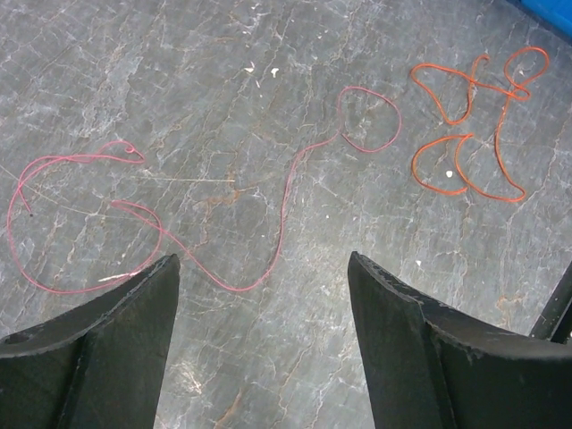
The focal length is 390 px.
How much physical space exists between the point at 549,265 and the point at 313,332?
249mm

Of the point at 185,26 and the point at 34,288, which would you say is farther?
the point at 185,26

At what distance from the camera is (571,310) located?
15.36 inches

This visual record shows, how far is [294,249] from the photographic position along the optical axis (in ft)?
1.152

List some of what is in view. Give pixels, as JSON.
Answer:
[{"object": "orange cable", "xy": [475, 82]}, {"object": "long thin red cable", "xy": [284, 201]}]

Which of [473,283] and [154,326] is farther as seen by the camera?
[473,283]

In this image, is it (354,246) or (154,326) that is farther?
(354,246)

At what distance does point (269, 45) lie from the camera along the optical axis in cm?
39.1

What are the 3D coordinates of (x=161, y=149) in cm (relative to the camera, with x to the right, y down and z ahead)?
(-11.5, -6.0, 34.9)

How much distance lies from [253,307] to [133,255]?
0.371 feet

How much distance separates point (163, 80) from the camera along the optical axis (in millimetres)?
364

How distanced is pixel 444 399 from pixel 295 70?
0.367 metres

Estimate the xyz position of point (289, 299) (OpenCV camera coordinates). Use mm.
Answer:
(2, 75, 341)

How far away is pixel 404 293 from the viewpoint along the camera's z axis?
105 millimetres

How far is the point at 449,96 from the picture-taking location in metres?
0.415

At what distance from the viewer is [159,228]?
33.5 centimetres

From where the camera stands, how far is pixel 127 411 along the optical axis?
92 millimetres

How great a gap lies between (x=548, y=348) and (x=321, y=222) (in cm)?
29.5
